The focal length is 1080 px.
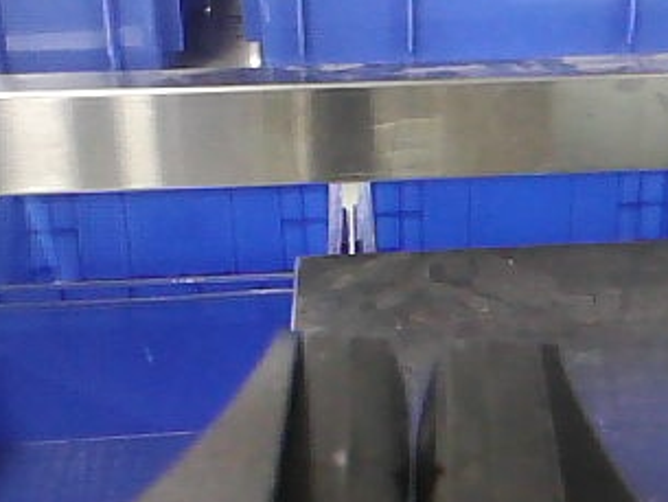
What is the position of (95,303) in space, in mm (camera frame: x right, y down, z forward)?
(-255, 55, 1174)

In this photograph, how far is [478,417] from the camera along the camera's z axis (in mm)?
98

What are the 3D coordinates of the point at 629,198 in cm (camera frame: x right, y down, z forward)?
(39.1, -6.9, 140.5)

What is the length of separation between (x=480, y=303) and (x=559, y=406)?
47.8cm

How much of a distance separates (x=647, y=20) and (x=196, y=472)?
23.98 inches

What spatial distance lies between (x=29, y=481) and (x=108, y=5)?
71.2 centimetres

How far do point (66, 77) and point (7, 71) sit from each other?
3.9 cm

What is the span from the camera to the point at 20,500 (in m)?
1.161

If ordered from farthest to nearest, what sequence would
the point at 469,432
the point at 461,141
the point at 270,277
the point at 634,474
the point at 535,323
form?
the point at 270,277
the point at 461,141
the point at 535,323
the point at 634,474
the point at 469,432

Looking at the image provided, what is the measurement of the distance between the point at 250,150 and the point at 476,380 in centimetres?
51.3

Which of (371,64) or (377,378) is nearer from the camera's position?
(377,378)

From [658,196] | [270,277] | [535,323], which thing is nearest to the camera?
[535,323]

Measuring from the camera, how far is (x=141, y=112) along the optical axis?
0.599 metres

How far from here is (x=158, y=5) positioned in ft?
2.088

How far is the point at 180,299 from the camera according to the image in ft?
3.839

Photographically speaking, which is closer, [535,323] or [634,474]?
[634,474]

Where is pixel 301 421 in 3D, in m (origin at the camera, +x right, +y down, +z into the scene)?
(-0.003, 0.016, 0.101)

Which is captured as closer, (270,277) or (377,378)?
(377,378)

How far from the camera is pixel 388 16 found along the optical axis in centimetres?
64.0

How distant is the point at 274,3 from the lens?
0.636 m

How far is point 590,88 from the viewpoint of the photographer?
0.588 m

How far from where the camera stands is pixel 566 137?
602 millimetres

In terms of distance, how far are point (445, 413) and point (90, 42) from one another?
0.575 metres
